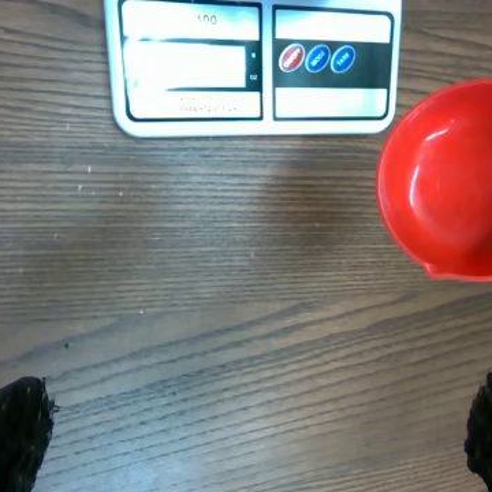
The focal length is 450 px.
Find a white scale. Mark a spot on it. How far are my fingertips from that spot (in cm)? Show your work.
Where the fingertips would meet: at (263, 404), depth ≈ 9.5 cm
White scale: at (261, 67), depth ≈ 22.4 cm
Forward = object depth - fingertip depth = 22.4 - 9.5 = 12.9 cm
Right of the fingertips ≈ -0.2 cm
Down from the fingertips ≈ -12.4 cm
Distance = sqrt(forward^2 + right^2 + down^2) = sqrt(12.9^2 + (-0.2)^2 + (-12.4)^2) = 17.9 cm
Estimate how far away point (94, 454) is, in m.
0.246
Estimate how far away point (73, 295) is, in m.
0.231
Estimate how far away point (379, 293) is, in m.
0.282
